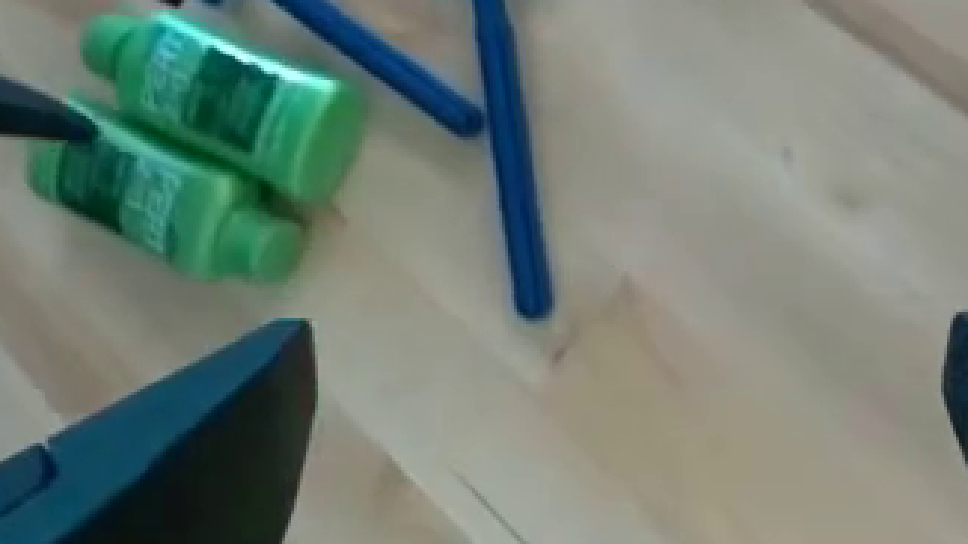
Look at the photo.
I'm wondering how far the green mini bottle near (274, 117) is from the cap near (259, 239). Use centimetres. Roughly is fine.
~4 centimetres
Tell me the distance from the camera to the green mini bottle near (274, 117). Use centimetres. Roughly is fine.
Somewhere near 28 centimetres.
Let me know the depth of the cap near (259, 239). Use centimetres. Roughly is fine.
It's roughly 29 centimetres from the lens.
